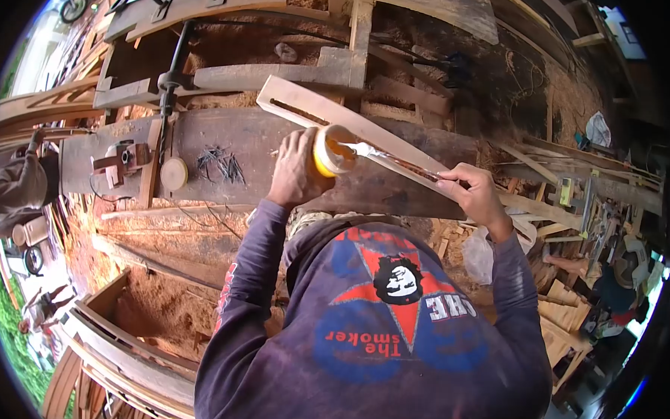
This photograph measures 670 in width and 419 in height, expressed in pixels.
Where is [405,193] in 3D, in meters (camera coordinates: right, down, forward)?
(0.212, -0.049, 0.672)

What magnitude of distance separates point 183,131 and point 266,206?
1.535ft

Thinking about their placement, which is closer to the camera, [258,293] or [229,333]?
[229,333]

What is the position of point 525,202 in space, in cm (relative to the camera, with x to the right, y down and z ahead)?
(108.5, -4.9, 97.4)

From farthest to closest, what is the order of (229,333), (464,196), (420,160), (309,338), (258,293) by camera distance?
(420,160) → (258,293) → (464,196) → (229,333) → (309,338)

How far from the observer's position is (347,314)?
257 mm

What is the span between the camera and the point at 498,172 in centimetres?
155.3

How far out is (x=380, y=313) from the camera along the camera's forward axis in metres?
0.259

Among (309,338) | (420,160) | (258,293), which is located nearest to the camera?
(309,338)

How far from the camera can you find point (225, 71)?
1.702ft

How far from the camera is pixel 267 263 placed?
389 mm

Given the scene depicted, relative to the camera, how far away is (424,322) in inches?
9.16

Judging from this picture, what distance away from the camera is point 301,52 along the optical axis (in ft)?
3.649

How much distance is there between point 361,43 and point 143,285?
2.151m

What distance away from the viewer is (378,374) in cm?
17.7

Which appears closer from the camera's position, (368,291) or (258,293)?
(368,291)

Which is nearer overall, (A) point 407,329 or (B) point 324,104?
(A) point 407,329

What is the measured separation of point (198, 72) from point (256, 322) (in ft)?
2.194

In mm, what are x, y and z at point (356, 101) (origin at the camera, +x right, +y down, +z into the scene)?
(68, -333, 651)

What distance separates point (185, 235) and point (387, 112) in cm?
156.1

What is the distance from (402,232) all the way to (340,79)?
1.408 feet

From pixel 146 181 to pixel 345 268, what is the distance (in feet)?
2.317

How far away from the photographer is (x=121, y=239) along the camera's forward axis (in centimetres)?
135.3
